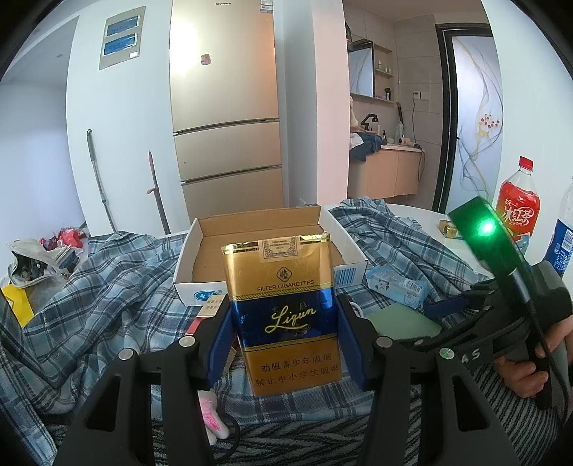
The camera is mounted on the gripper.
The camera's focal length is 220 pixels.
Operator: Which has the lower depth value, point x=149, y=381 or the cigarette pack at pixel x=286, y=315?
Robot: Looks like point x=149, y=381.
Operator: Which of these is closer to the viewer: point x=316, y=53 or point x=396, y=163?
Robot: Going with point x=316, y=53.
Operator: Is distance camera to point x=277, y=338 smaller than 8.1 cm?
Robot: no
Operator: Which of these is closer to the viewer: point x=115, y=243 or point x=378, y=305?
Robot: Point x=378, y=305, it seems.
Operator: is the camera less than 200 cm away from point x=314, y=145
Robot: yes
